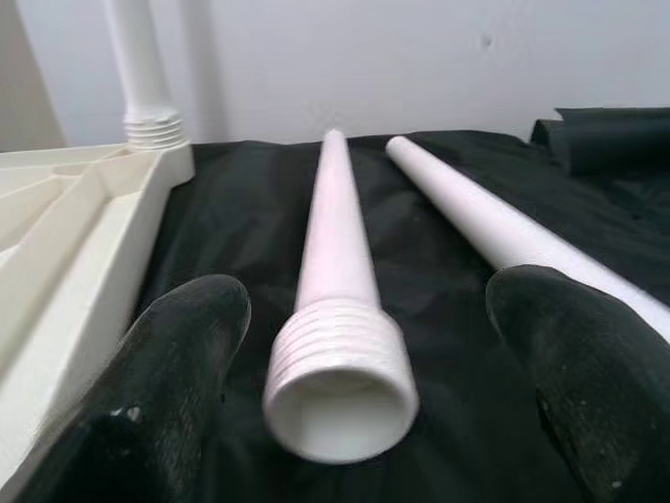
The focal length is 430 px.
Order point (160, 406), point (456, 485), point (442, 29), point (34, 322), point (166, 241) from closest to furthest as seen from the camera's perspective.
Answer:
point (160, 406)
point (456, 485)
point (34, 322)
point (166, 241)
point (442, 29)

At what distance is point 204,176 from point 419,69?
252mm

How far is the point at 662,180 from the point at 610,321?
0.37 metres

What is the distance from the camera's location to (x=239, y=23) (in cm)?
43.5

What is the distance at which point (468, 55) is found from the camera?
444 mm

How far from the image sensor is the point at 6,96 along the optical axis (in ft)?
1.53

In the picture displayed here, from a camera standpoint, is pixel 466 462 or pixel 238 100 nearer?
pixel 466 462

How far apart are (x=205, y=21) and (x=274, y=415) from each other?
436 mm

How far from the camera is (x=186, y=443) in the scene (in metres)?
0.06

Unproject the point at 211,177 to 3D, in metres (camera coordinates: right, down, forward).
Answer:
(-0.113, -0.063, 0.392)

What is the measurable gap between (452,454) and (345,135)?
1.262ft

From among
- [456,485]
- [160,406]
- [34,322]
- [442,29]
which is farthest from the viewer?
[442,29]

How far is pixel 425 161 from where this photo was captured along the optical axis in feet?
1.11

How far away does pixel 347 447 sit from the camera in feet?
0.43

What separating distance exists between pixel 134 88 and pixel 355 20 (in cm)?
23.0

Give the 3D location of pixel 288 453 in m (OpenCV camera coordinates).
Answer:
(-0.015, 0.068, 0.137)

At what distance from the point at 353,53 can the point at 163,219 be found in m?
0.26

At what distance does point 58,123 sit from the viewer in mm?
473

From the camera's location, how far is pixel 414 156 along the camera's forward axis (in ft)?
1.19

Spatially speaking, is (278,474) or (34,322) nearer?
(278,474)

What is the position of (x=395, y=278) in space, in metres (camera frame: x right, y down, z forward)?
(0.036, 0.019, 0.246)

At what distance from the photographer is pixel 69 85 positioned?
18.02 inches

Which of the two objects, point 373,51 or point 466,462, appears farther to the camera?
point 373,51
